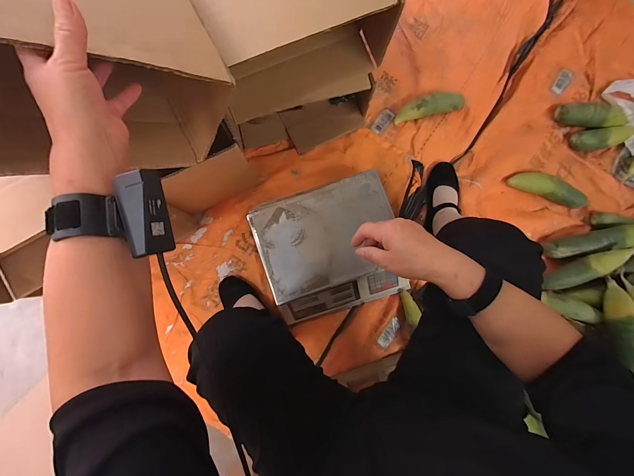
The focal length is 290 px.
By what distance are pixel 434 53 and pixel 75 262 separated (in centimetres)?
98.5

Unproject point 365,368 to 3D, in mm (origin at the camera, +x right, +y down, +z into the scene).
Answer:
(135, 360, 801)

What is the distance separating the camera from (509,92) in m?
0.83

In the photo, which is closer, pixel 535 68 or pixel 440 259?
pixel 440 259

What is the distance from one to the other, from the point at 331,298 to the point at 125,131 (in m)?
0.56

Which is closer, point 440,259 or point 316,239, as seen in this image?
point 440,259

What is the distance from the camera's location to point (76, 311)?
0.710ft

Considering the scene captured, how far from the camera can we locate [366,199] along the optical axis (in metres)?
0.69

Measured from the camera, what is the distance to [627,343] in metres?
0.66

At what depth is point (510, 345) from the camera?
326 millimetres

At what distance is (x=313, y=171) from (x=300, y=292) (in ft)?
1.14

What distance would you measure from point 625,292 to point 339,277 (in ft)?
2.24

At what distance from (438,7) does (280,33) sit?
69.0 centimetres

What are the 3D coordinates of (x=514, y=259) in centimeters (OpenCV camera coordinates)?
(28.9, 3.2, 42.3)

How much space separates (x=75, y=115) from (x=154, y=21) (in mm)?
190

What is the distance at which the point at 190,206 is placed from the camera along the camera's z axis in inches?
31.18

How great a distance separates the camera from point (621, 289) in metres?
0.69

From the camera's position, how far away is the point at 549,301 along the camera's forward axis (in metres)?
0.74

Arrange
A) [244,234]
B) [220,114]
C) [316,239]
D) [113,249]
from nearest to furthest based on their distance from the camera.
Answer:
[113,249] → [220,114] → [316,239] → [244,234]

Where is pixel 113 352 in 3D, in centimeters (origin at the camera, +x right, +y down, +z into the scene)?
(-15.6, 8.7, 22.1)

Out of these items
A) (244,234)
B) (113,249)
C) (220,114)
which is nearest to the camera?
(113,249)

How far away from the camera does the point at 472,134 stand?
0.81m
